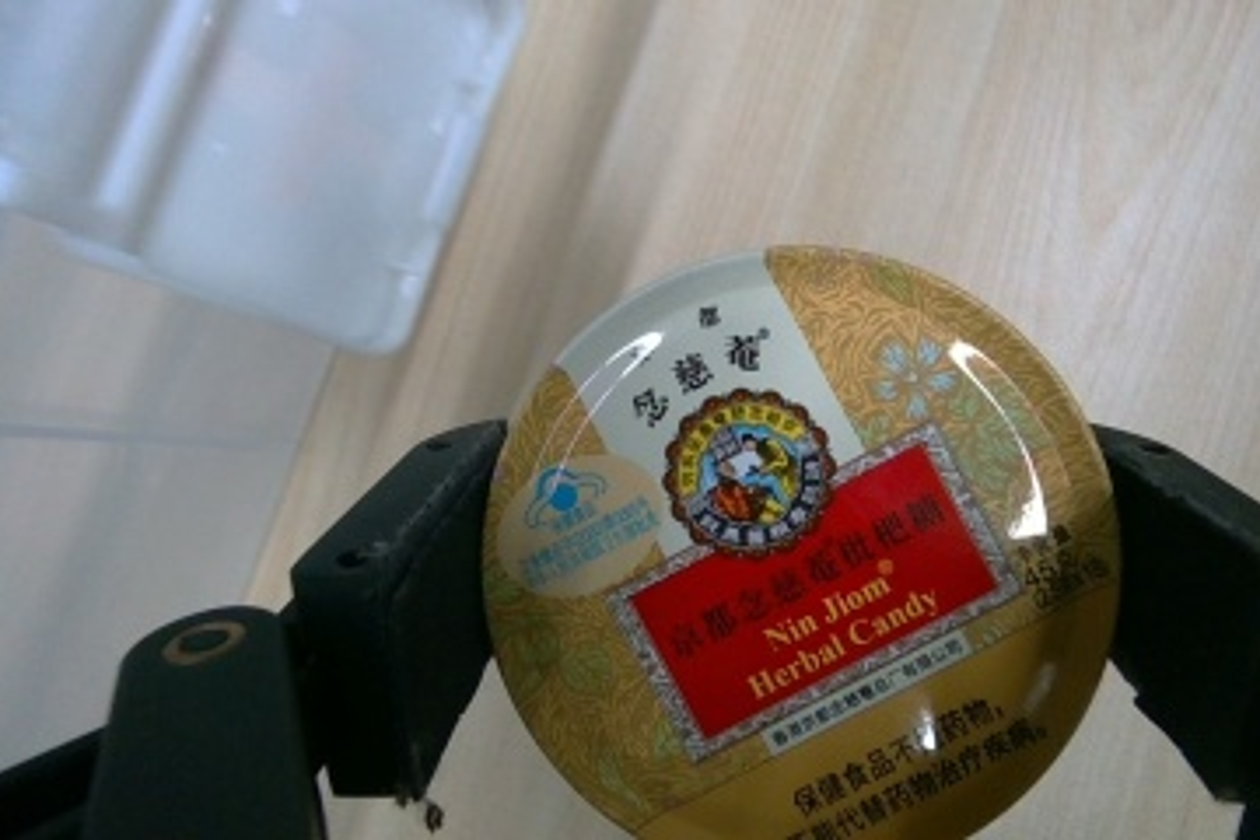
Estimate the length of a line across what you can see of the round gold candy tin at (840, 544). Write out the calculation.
True size ≈ 6.6 cm
Endpoints: (488, 544), (1114, 544)
Size in pixels = 1114 − 488 = 626 px
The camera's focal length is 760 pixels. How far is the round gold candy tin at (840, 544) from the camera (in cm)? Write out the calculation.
Distance = focal length × true size / size in pixels = 760 × 6.6 / 626 = 8.0 cm
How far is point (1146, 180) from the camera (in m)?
0.181
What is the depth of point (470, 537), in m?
0.083
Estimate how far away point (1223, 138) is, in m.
0.181
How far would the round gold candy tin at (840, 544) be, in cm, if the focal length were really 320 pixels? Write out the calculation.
Distance = focal length × true size / size in pixels = 320 × 6.6 / 626 = 3.4 cm
